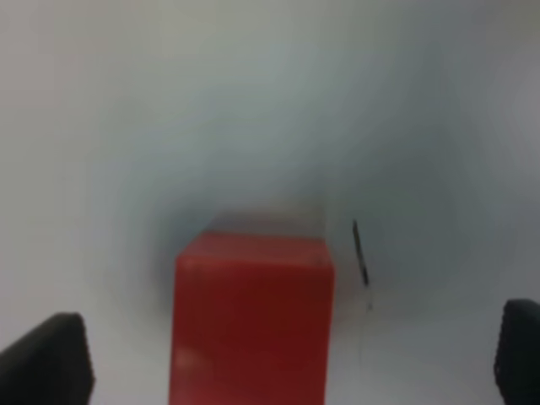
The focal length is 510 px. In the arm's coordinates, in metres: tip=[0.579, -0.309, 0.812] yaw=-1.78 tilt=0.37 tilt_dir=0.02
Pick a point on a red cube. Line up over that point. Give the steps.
Red cube: pixel (251, 316)
Going straight down, the gripper lands at: (283, 325)
Gap right in the image ≈ -0.008 m
Gap up in the image ≈ 0.002 m
Image right, in the arm's axes = (cos(yaw), sin(yaw)) = (cos(-1.78), sin(-1.78)) = (-0.208, -0.978)
Image up, in the arm's axes = (-sin(yaw), cos(yaw)) = (0.978, -0.208)
Move = gap right × image right + gap up × image up = -0.008 × (-0.208, -0.978) + 0.002 × (0.978, -0.208) = (0.004, 0.007) m
Target = tip + move = (0.579, -0.309) + (0.004, 0.007) = (0.583, -0.302) m
Length of the move = √(0.004² + 0.007²) = 0.008 m
Lined up before the move (within 0.02 m)? 0.008 < 0.02, so yes
